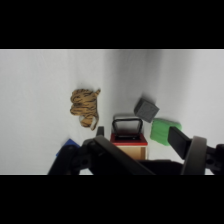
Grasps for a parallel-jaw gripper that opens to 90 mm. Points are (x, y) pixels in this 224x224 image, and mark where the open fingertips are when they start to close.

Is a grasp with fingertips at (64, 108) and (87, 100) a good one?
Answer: No

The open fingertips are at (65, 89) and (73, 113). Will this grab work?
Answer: No

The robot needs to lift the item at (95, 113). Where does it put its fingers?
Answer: [[70, 107], [96, 107]]

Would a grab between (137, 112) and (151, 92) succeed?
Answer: No

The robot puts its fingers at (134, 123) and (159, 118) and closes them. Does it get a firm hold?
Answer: No

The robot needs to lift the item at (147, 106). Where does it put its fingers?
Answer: [[139, 119], [151, 99]]

